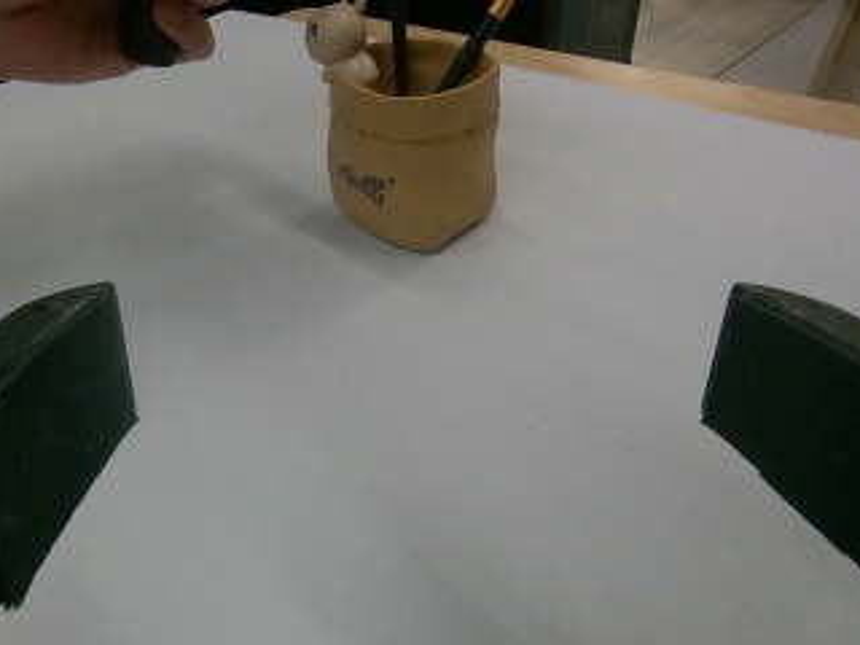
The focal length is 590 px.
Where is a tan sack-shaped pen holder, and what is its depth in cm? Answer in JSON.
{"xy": [412, 173], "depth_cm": 25.1}
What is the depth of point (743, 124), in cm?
34.9
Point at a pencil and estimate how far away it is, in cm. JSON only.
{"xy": [396, 33], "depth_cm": 25.4}
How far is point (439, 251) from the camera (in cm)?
28.1
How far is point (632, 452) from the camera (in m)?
0.188
